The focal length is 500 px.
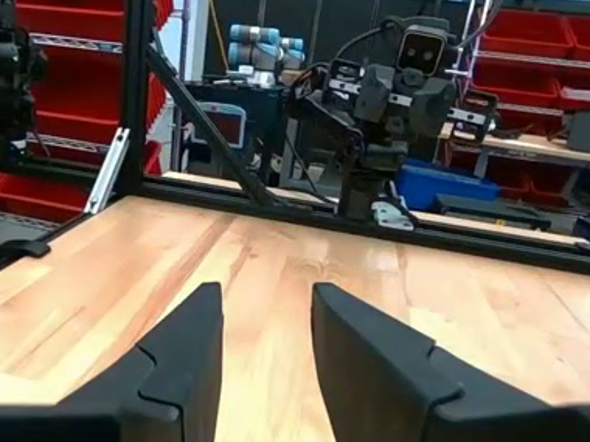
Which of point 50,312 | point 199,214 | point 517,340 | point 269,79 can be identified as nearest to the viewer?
point 50,312

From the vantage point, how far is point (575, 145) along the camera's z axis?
9.526 ft

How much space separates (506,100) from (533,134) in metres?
0.279

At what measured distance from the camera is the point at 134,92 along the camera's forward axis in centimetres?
71.3

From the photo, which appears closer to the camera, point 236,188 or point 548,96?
point 236,188

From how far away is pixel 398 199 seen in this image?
0.812m

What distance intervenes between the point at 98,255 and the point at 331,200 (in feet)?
1.346

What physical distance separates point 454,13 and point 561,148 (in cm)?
148.7

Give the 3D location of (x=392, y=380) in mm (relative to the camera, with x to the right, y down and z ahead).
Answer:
(13, 21, 70)

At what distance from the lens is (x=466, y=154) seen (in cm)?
333.5

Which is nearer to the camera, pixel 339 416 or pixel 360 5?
pixel 339 416

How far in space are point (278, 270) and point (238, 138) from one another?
2.260 metres

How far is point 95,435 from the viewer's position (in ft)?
0.105

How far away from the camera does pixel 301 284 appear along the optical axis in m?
0.562

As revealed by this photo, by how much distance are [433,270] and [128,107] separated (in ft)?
1.599

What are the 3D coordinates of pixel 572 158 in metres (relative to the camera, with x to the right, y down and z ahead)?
(1.402, -0.322, 2.797)

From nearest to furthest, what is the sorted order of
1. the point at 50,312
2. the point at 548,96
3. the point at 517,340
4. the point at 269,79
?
1. the point at 50,312
2. the point at 517,340
3. the point at 269,79
4. the point at 548,96

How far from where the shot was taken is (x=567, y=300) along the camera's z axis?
0.649 metres

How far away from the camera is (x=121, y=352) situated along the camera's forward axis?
38.5 centimetres

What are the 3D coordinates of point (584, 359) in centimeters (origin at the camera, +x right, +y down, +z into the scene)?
(26.8, 13.0, 51.6)

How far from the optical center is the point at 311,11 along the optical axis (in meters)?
3.876

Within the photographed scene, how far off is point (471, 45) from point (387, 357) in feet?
12.894

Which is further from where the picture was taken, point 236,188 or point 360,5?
point 360,5
